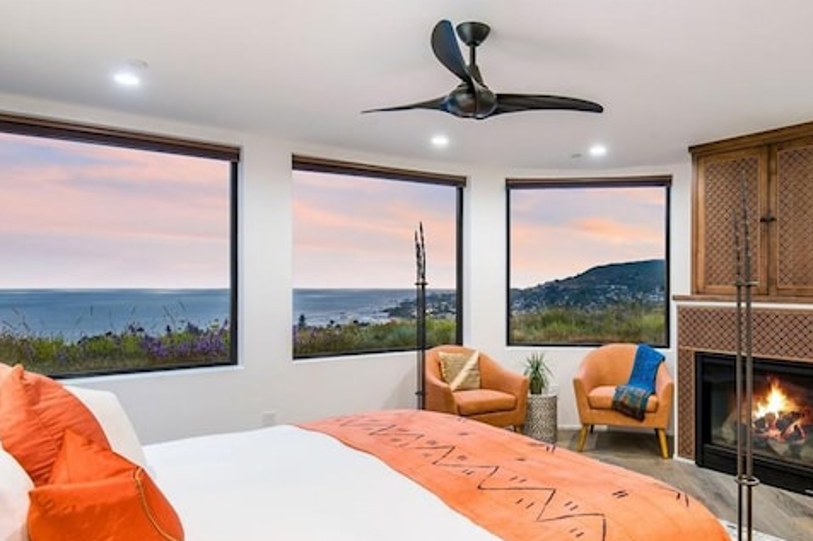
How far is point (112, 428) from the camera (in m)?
1.885
